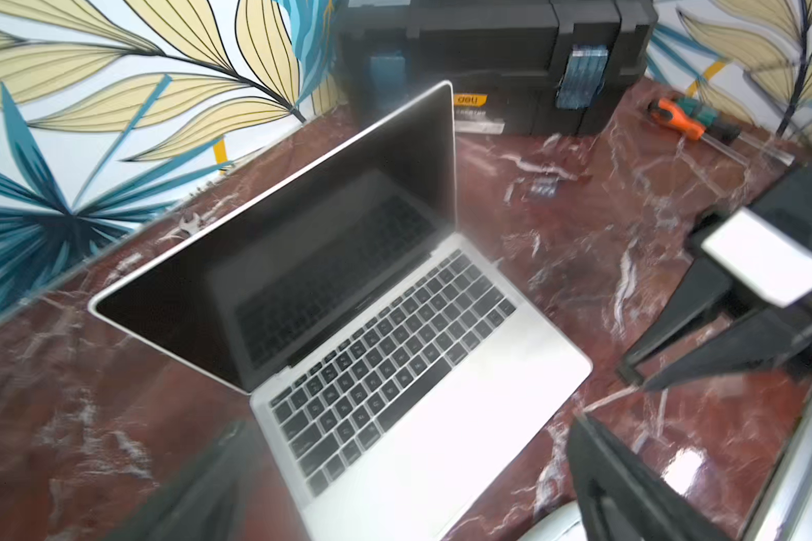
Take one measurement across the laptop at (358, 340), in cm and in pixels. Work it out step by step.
Actual size ≈ 31.2 cm
Edges: (266, 191), (464, 512)
Size in the image = √((464 - 266)² + (512 - 191)²) = 377 px
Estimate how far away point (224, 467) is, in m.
0.078
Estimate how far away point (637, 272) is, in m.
0.425
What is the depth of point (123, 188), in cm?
49.7
